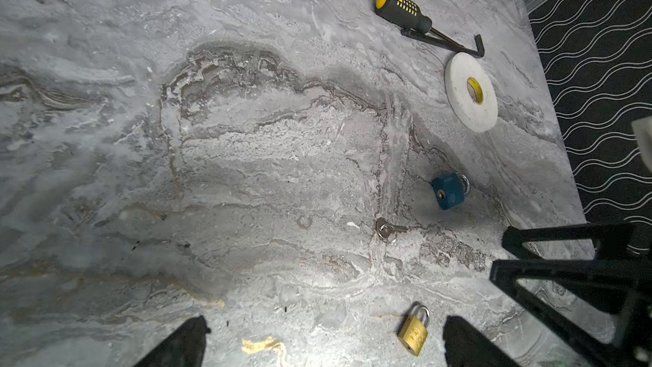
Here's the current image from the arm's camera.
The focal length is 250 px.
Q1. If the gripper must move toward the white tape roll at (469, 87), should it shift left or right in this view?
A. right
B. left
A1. A. right

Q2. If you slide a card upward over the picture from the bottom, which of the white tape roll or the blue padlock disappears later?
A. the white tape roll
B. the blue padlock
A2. A. the white tape roll

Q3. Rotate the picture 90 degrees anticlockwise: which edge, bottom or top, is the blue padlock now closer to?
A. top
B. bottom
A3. A. top

